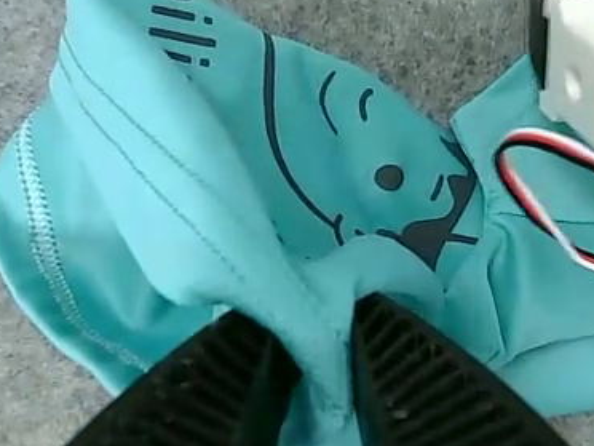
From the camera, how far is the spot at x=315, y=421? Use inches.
About 5.3 in.
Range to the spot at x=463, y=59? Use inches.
About 10.4 in.
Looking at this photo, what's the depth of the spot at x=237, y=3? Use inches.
About 10.1 in.
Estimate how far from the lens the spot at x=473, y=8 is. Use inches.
About 10.4 in.
